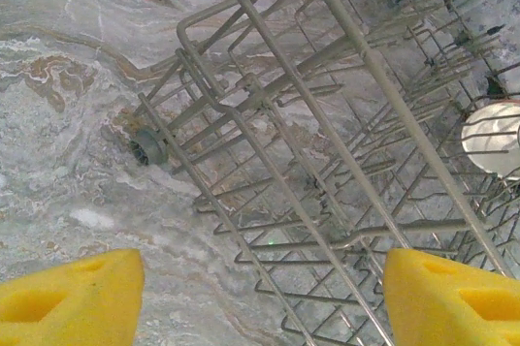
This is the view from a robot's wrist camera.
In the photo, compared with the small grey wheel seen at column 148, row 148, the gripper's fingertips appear lower.
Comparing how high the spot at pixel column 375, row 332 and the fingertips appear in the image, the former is lower.
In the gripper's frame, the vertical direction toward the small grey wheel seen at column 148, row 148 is down.
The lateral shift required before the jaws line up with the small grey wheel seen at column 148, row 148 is 9.0 centimeters left.
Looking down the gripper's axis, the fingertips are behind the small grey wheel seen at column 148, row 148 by 19.5 centimeters.
